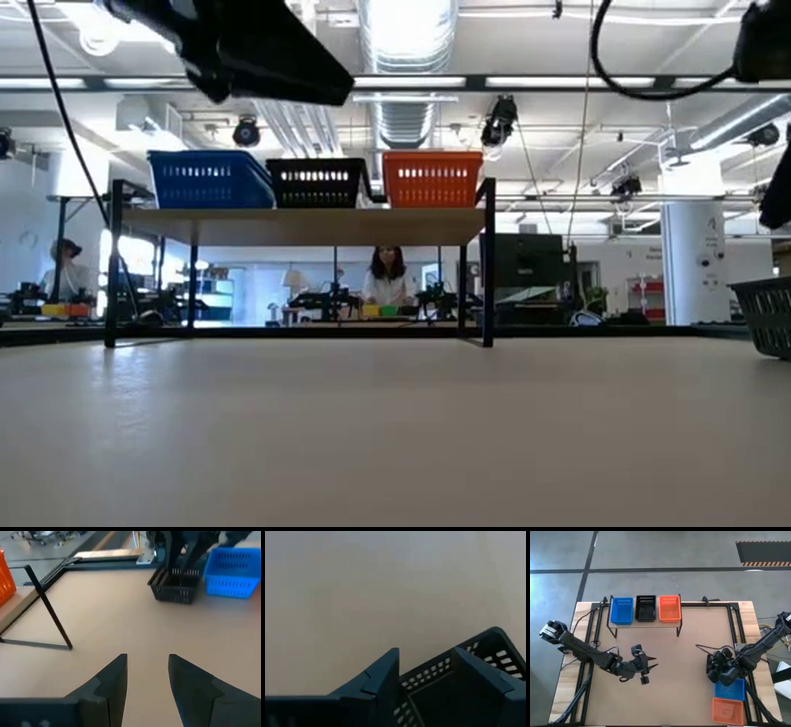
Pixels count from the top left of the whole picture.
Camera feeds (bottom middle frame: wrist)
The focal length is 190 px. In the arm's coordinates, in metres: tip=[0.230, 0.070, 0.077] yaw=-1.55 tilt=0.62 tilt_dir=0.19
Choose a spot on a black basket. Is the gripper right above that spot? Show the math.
Black basket: pixel (435, 700)
Going straight down, the gripper lands at: (433, 665)
Offset right in the image: about 0.001 m
Offset up in the image: about -0.035 m
Image right, in the arm's axes = (cos(yaw), sin(yaw)) = (cos(-1.55), sin(-1.55)) = (0.021, -1.000)
Image up, in the arm's axes = (-sin(yaw), cos(yaw)) = (1.000, 0.021)
Move = offset right * image right + offset up * image up = 0.001 * (0.021, -1.000) + (-0.035) * (1.000, 0.021) = (-0.035, -0.002) m
Target = tip + move = (0.230, 0.070) + (-0.035, -0.002) = (0.195, 0.068) m
Distance to move = sqrt((-0.035)^2 + (-0.002)^2) = 0.035 m
Lined up (within 0.02 m)? 0.035 >= 0.02, so no
